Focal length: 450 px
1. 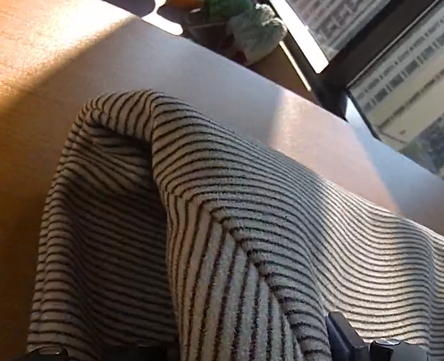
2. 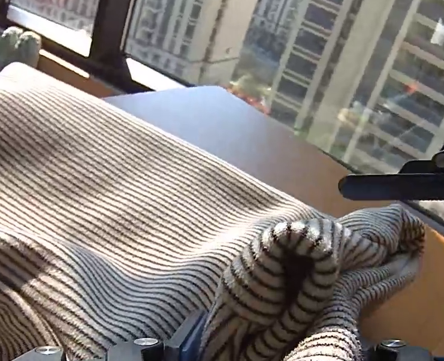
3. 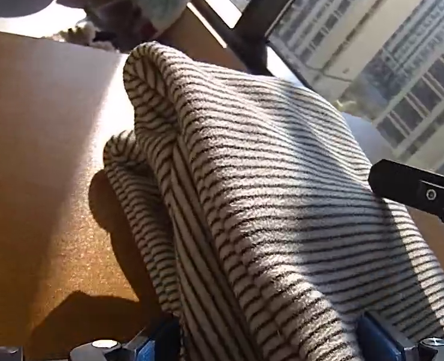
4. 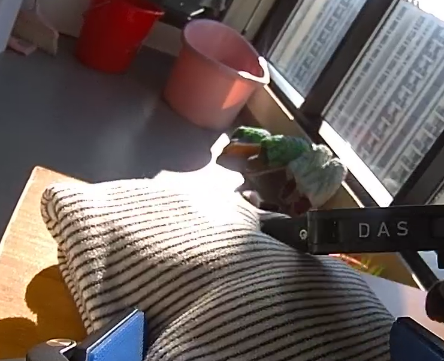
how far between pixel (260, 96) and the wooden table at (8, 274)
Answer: 76 inches
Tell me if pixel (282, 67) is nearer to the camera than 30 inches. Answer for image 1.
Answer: no
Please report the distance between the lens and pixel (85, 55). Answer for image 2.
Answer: 49 inches
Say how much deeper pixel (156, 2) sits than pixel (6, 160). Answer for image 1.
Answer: 55 inches
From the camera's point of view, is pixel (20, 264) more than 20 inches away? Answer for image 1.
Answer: no
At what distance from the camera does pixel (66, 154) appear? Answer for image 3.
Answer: 8 inches
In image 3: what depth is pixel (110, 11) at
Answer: 56 inches
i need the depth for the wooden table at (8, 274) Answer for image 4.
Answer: 7 inches
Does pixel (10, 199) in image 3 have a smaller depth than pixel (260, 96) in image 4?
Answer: yes
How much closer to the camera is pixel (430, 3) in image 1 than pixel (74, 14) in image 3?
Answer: 9 inches
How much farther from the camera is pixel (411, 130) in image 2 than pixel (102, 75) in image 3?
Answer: 27 inches
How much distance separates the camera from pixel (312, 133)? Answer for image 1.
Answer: 15 inches
